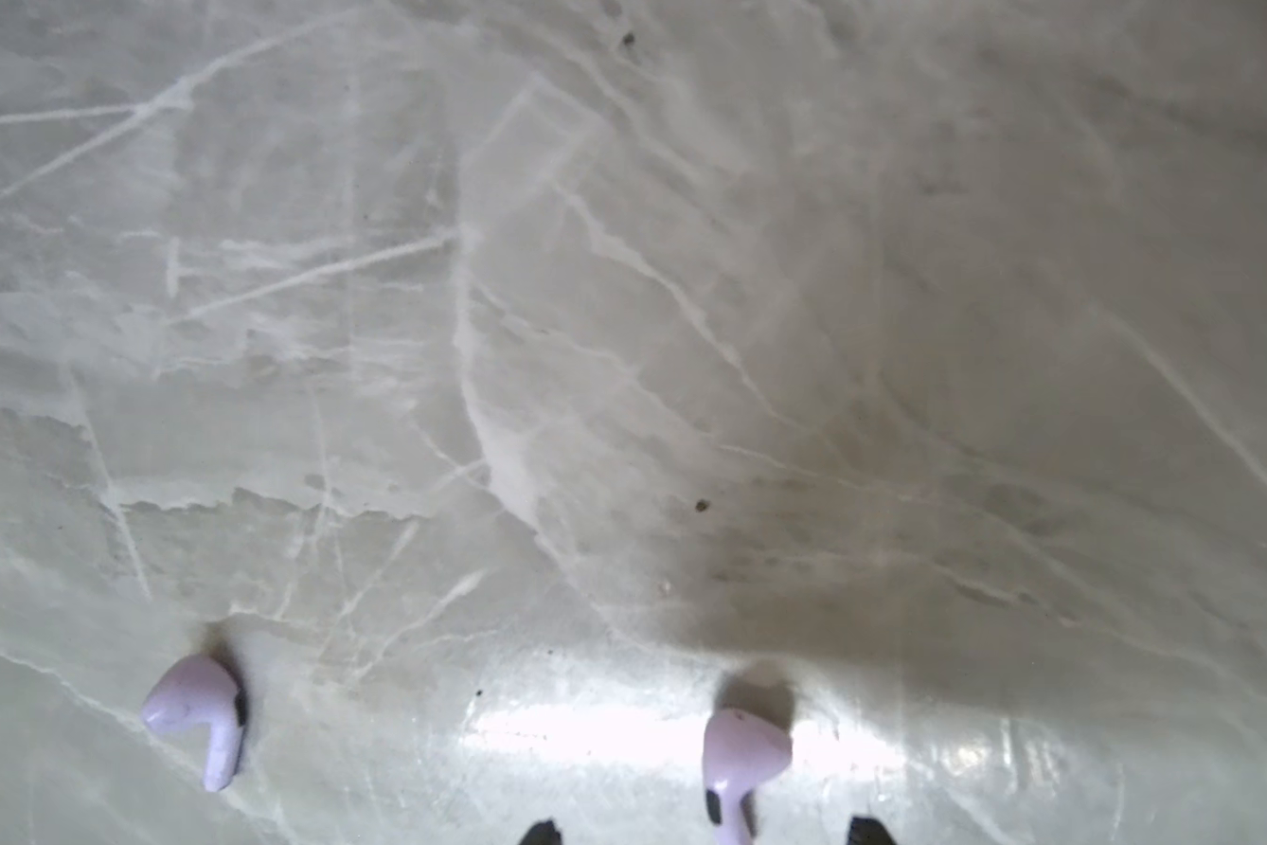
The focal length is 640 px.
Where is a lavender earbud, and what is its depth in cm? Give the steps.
Location: (194, 697)
Endpoints: (164, 674), (238, 753)
Size in pixels = √((238 - 164)² + (753 - 674)²) = 108 px
Actual size ≈ 2.4 cm
Depth = focal length × actual size / size in pixels = 640 × 2.4 / 108 = 14.2 cm
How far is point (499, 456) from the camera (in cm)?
12.5
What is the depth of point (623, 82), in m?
0.108
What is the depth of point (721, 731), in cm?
12.1
